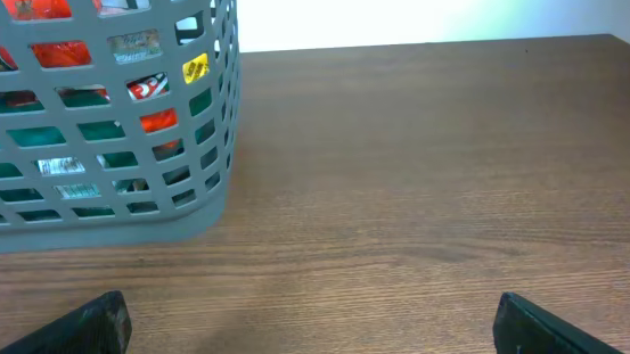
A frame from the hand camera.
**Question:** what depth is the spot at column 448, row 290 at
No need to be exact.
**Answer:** Roughly 10 inches.

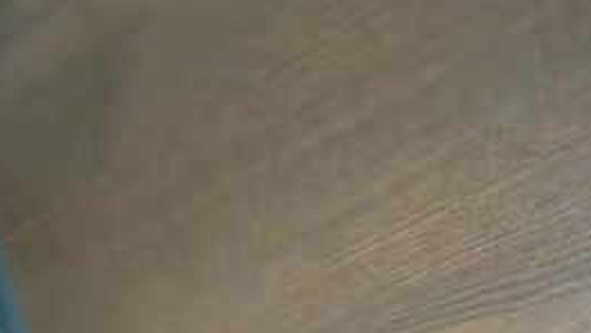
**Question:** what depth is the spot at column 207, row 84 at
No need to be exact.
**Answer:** Roughly 18 inches.

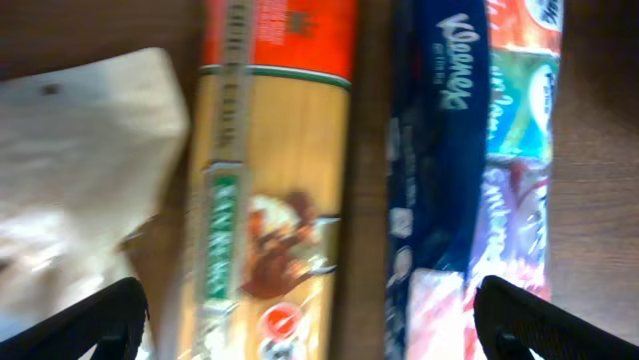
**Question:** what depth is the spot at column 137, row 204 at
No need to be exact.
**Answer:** Roughly 7 inches.

